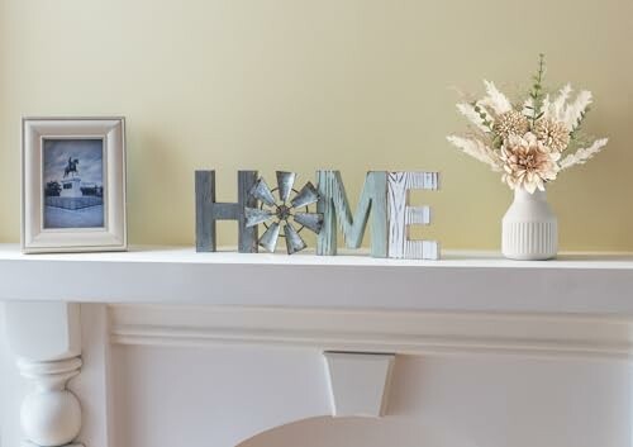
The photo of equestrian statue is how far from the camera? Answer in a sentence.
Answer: The photo of equestrian statue sits about 211 centimetres away.
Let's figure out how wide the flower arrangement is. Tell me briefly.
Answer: 26 centimetres or so.
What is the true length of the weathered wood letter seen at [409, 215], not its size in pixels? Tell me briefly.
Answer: Somewhere around 14 centimetres.
